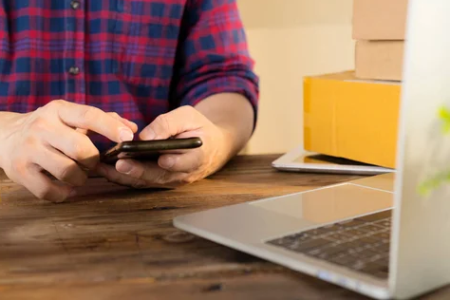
**Question:** closer one? the tablet at x=324, y=164 / the laptop keyboard at x=347, y=243
Reply in plain English.
**Answer:** In the comparison between the tablet at x=324, y=164 and the laptop keyboard at x=347, y=243, the closer to the camera is the laptop keyboard.

